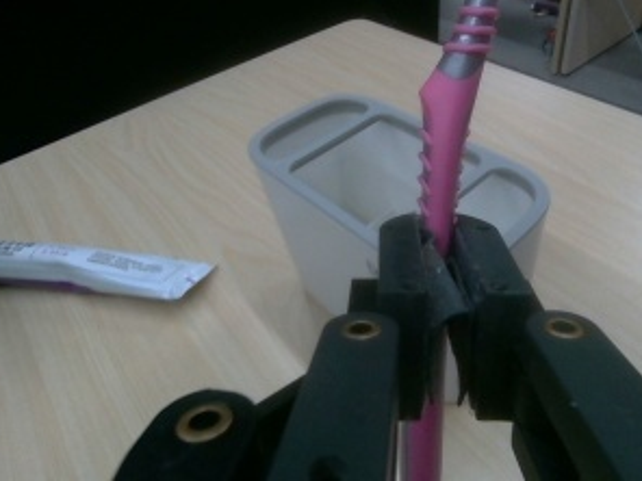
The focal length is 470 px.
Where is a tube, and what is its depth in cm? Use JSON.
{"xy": [63, 267], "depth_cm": 32.3}
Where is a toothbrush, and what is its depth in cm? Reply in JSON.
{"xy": [452, 85], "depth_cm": 8.6}
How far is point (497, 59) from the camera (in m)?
1.88
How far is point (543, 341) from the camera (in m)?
0.07
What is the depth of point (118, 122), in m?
0.51
